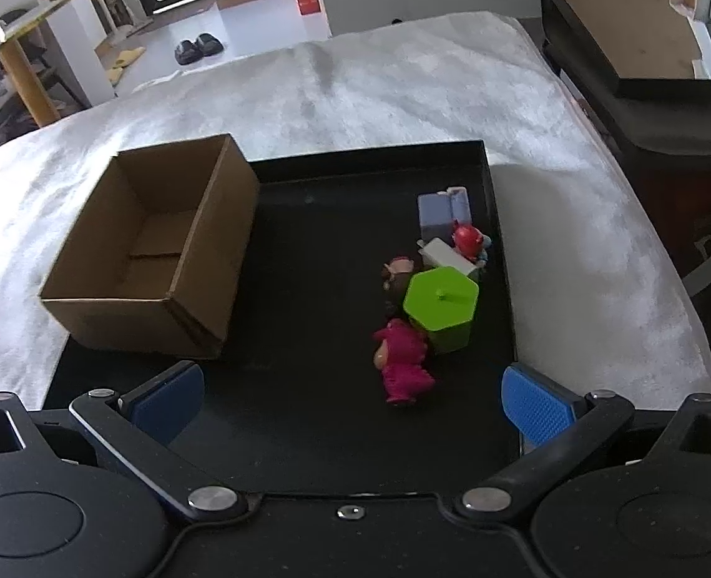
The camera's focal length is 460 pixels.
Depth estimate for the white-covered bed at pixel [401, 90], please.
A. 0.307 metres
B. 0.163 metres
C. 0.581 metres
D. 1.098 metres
C
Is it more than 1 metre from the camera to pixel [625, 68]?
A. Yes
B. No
B
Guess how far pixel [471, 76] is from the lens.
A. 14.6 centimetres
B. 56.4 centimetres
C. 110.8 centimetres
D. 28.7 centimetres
B
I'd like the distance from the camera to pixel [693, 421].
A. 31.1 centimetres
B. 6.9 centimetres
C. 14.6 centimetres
B
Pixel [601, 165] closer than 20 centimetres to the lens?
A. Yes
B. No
B
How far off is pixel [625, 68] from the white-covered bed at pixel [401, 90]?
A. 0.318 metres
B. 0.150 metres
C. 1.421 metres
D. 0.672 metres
A
